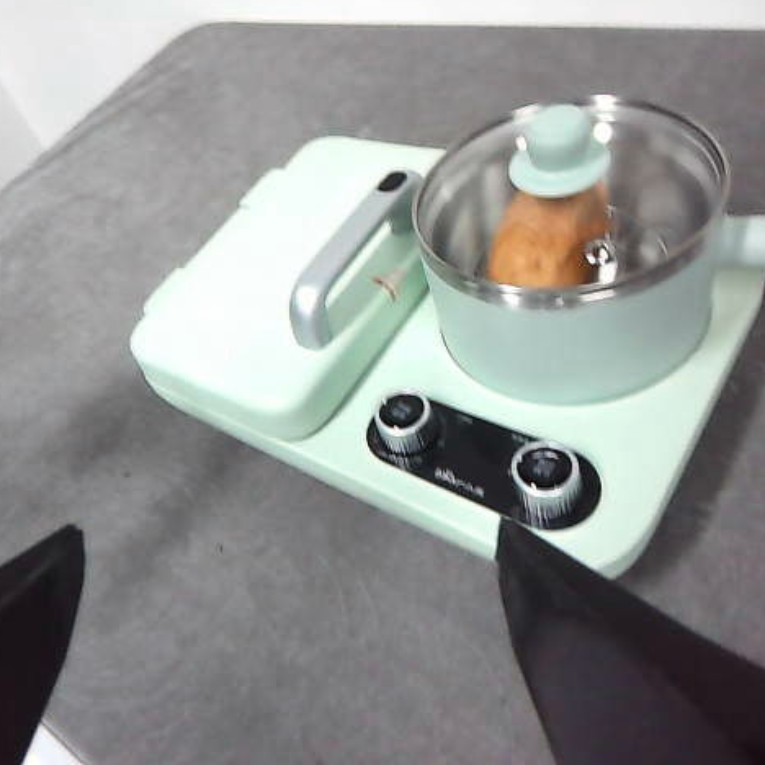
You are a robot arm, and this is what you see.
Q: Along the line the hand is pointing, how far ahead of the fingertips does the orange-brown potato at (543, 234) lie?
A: 28.5 cm in the pointing direction.
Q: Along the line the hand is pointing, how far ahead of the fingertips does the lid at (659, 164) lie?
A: 31.5 cm in the pointing direction.
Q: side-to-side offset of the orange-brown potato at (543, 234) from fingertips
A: 13.4 cm to the right, more or less.
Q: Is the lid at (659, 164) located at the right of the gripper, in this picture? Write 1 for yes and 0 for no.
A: 1
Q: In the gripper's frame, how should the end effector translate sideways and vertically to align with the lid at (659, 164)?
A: Move the gripper 20.3 cm to the right and 3.1 cm up.
